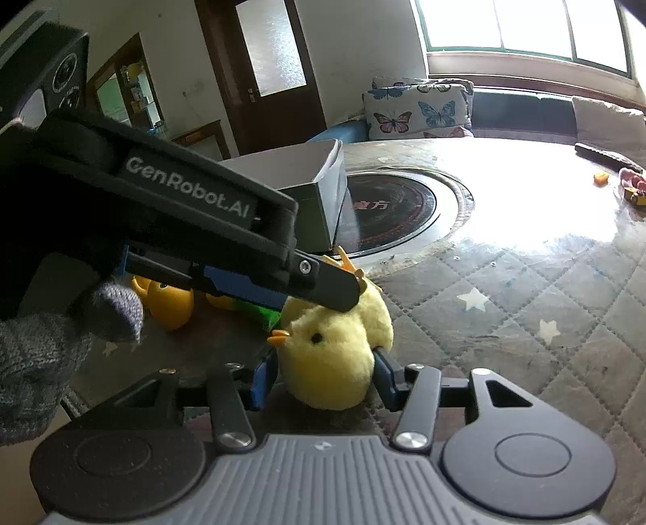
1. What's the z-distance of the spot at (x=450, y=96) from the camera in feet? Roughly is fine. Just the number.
4
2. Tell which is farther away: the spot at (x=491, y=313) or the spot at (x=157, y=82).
spot at (x=157, y=82)
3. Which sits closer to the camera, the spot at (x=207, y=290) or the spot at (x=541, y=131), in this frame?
spot at (x=207, y=290)
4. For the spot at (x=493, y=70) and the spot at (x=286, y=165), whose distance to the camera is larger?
spot at (x=493, y=70)
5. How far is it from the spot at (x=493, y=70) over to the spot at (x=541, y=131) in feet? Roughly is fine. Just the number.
3
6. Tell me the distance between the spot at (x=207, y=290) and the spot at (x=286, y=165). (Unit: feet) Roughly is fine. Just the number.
1
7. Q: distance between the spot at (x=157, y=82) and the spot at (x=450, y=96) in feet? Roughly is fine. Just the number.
9
